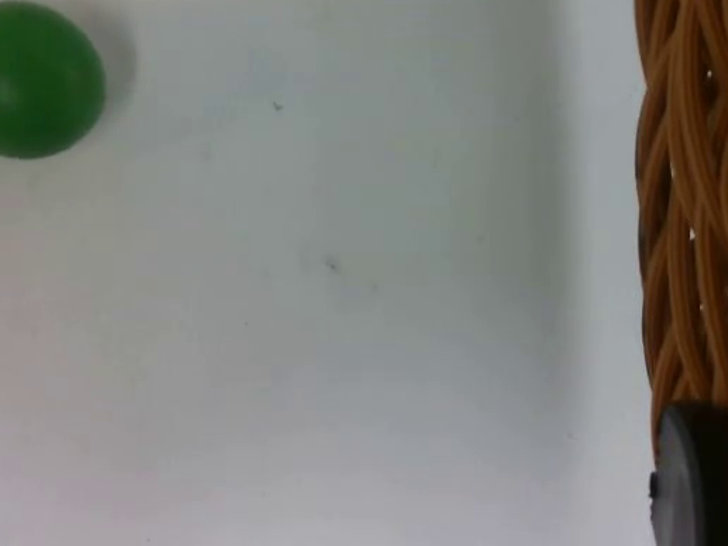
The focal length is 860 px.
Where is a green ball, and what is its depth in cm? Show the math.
Location: (24, 78)
Edge pixels: (30, 2), (30, 158)
Span in pixels = 158 - 2 = 156 px
Physical span ~ 4.3 cm
Distance from the camera = focal length * physical span / span in pixels = 860 * 4.3 / 156 = 23.7 cm
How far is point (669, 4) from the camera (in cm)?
12.8
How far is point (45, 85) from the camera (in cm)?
23.4
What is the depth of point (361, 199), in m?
0.31
